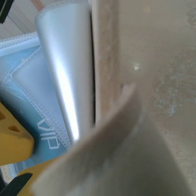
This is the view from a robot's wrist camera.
Prompt: So how far away from us is point (x=3, y=144) in this picture? A rough figure will do. Answer in a sentence.
Response: Point (x=3, y=144) sits about 9 cm away.

Prompt: So how far away from us is point (x=17, y=19) in this picture? A rough figure will do. Answer in a sentence.
Response: Point (x=17, y=19) sits about 59 cm away.

Prompt: So how far away from us is point (x=178, y=9) in this picture? A rough figure will do. Answer in a sentence.
Response: Point (x=178, y=9) sits about 42 cm away.

